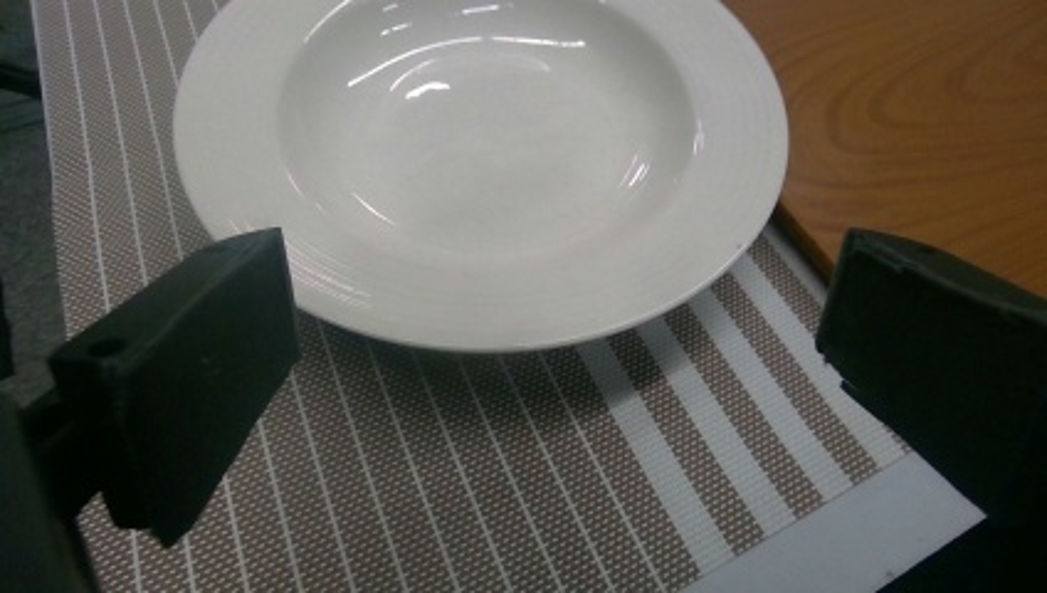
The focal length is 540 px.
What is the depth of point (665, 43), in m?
0.220
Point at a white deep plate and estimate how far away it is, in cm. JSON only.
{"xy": [507, 159], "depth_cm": 21.3}
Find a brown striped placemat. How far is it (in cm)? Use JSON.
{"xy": [583, 468], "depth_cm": 16.5}
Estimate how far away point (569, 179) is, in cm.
20.9
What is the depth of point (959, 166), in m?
0.226
